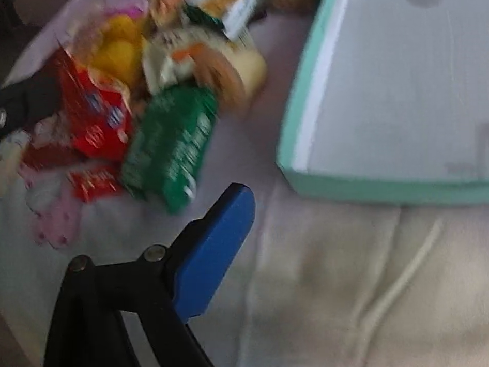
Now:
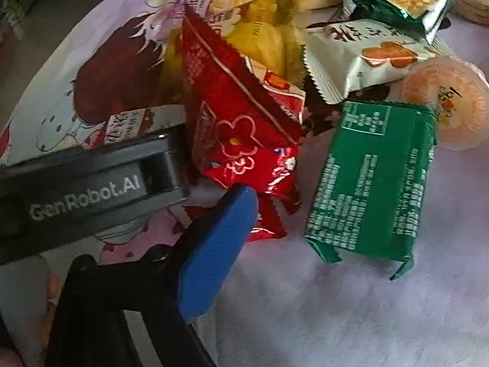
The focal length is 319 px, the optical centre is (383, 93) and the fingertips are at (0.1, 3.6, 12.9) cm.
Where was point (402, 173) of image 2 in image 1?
[174, 136]
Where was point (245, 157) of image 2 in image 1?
[93, 134]
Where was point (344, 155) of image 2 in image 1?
[146, 127]
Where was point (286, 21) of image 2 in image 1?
[148, 35]
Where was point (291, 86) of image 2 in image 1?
[118, 85]
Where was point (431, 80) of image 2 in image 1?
[205, 67]
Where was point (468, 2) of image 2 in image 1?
out of view
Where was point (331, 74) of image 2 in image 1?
[155, 72]
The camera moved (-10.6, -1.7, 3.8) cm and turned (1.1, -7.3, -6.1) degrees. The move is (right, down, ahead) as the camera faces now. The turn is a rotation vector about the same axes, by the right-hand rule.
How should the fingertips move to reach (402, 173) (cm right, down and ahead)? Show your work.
Same point in image 1: (174, 136)
Lens distortion: too large to triangulate
Depth ≈ 12.2 cm
Right of the camera = (x - centre x) × depth / focal length = (402 - 383) × 12.2 / 319 = 0.7 cm
Down from the camera = (y - centre y) × depth / focal length = (173 - 93) × 12.2 / 319 = 3.1 cm
From the fingertips = (right, down, depth) - fingertips = (0.7, 3.1, 12.2) - (0.1, 3.6, 12.9) = (0.6, -0.5, -0.7) cm
Between the fingers? yes
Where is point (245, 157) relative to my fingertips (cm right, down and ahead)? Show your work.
Same point in image 1: (93, 134)
Lens distortion: too large to triangulate
Depth ≈ 11.3 cm
Right of the camera ≈ -5.3 cm
Down from the camera ≈ 2.5 cm
From the fingertips = (right, down, depth) - fingertips = (-5.3, 2.5, 11.3) - (0.1, 3.6, 12.9) = (-5.4, -1.1, -1.6) cm
Between the fingers? no
